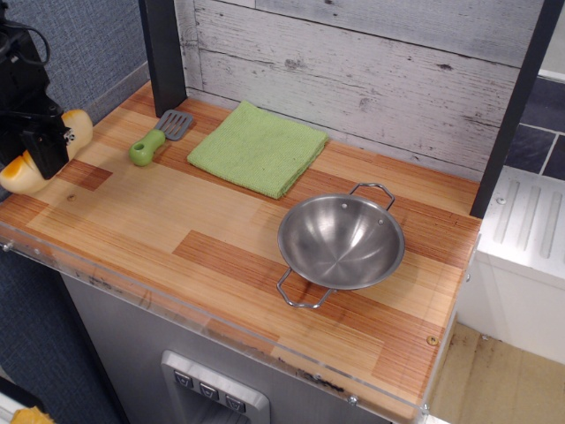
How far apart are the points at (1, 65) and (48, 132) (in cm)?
5.4
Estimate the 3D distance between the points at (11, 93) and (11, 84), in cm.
0.6
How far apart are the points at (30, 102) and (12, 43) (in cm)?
4.1
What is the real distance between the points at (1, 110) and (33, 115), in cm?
2.7
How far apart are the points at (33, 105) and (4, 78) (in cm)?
2.5
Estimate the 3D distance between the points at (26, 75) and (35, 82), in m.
0.01
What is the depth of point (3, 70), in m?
0.38
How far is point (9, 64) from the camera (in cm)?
38.1
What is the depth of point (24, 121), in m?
0.41
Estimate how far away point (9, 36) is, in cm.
37.6
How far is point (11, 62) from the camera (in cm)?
38.2
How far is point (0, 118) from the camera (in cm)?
41.4
